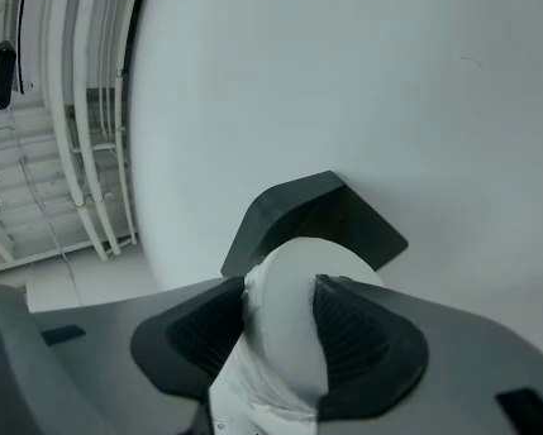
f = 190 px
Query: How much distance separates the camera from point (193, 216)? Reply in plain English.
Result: Close to 49.1 cm.
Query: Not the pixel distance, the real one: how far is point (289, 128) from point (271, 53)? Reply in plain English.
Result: The distance is about 10.3 cm.
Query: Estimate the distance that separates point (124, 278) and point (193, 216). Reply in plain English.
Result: Close to 212.6 cm.
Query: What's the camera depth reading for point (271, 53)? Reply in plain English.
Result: About 18.4 cm from the camera.
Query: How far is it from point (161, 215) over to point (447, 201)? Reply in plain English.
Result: Around 91.6 cm.
